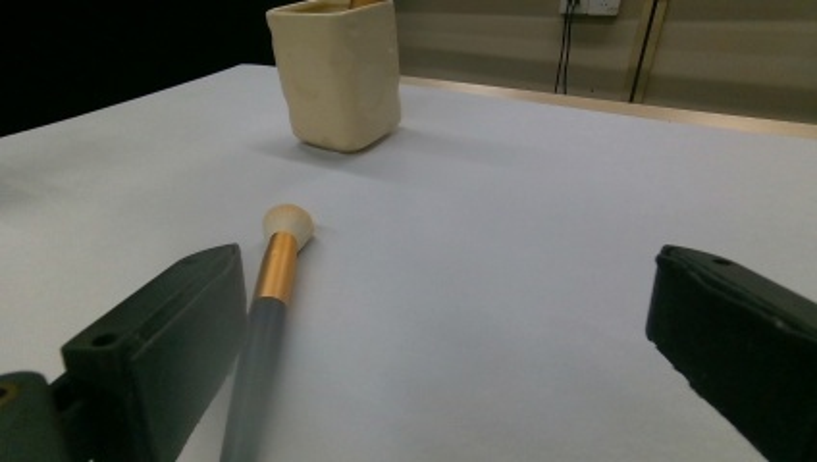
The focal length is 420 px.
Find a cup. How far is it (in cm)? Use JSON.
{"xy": [332, 39], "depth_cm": 29.7}
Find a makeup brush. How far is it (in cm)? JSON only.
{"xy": [288, 220], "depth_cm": 23.5}
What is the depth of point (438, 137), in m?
0.37
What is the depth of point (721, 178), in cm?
28.5
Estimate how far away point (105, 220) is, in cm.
29.1
